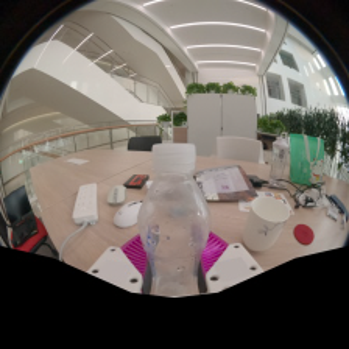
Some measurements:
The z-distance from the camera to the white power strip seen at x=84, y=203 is 34.5 cm.
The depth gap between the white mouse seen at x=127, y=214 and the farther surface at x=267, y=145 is 223.7 cm.
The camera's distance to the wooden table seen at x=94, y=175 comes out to 65.8 cm.
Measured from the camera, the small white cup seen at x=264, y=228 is 17.9 cm away.
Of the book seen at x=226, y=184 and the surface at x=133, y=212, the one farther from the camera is the book seen at x=226, y=184.
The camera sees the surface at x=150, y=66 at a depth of 402.3 cm.
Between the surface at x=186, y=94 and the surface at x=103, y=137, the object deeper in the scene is the surface at x=103, y=137.
